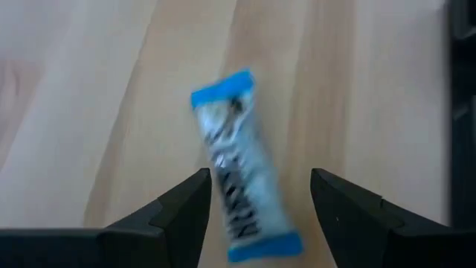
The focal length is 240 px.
Aligning with the blue-and-silver bar at (242, 167). Lateral correction? Vertical correction?
Left 9mm and up 3mm
How far away from the viewer does the blue-and-silver bar at (242, 167) sit?
113mm
